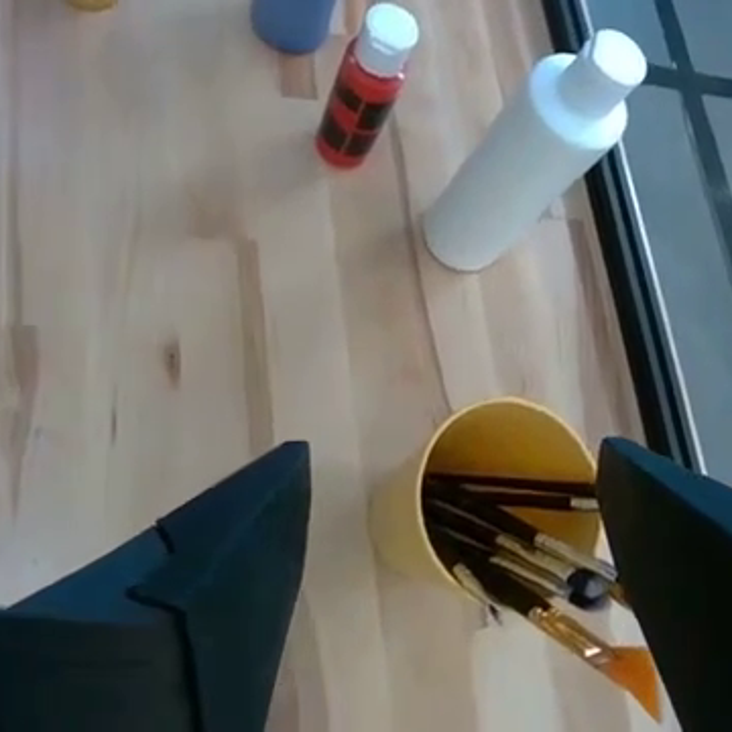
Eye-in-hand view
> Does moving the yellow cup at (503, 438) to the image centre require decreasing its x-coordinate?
yes
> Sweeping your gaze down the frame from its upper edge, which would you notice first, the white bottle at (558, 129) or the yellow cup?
the white bottle
